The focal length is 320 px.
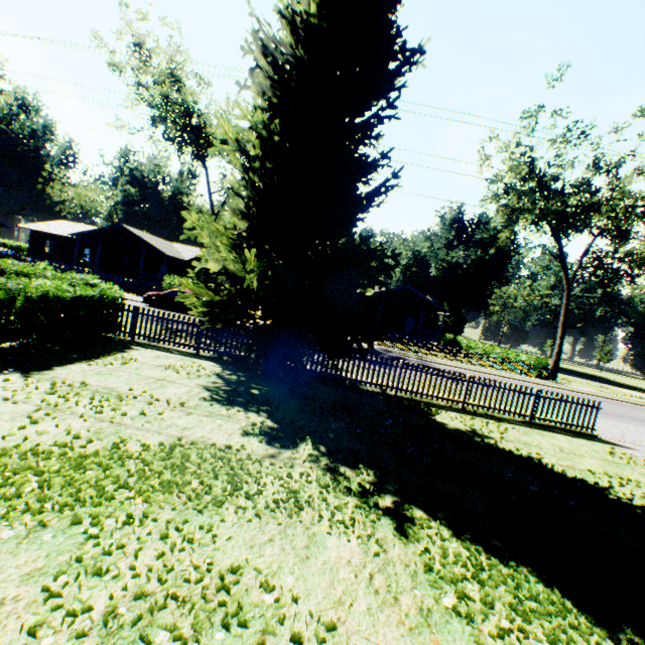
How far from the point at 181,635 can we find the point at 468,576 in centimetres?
307

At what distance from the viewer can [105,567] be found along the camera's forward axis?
3.01m

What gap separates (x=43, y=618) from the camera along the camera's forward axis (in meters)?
2.47

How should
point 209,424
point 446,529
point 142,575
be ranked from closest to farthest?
point 142,575, point 446,529, point 209,424

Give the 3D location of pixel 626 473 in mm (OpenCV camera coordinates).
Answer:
(8060, 3997, 8555)

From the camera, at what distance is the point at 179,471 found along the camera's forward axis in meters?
4.68

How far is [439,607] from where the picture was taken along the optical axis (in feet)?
10.9

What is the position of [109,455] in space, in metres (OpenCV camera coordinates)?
(-3.10, 1.93, 4.69)

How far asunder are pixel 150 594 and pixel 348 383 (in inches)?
376

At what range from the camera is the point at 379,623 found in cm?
302

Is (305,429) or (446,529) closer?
(446,529)

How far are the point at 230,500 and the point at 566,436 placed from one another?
11.8 meters

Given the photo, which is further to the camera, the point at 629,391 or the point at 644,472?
the point at 629,391

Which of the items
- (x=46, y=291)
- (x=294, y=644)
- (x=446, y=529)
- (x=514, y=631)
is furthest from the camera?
(x=46, y=291)

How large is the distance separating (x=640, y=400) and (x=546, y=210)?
57.7 feet

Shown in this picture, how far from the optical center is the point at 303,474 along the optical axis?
5242 mm

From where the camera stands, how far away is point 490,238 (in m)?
49.1

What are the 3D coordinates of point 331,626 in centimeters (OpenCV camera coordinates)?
(8, 269, 285)

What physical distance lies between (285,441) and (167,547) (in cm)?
309

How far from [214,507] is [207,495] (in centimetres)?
34

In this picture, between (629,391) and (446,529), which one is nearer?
(446,529)

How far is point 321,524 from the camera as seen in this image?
4.18m

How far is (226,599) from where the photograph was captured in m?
2.95
